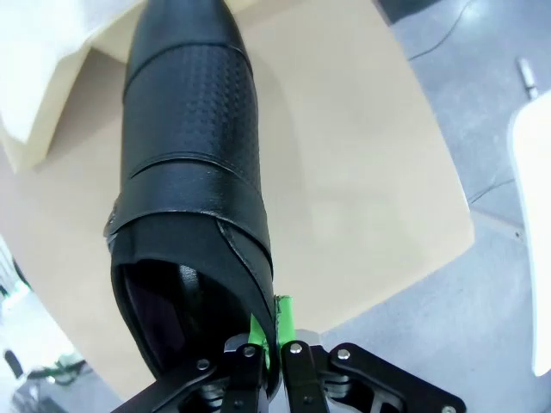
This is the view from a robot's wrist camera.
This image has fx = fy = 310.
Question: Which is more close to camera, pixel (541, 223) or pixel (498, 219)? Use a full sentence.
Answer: For pixel (541, 223) versus pixel (498, 219), closer to the camera is pixel (541, 223).

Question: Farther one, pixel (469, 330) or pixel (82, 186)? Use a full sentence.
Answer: Of the two, pixel (469, 330) and pixel (82, 186), the farther is pixel (469, 330).

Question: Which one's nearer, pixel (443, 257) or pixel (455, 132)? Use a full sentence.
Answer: Out of pixel (443, 257) and pixel (455, 132), closest to the camera is pixel (443, 257).

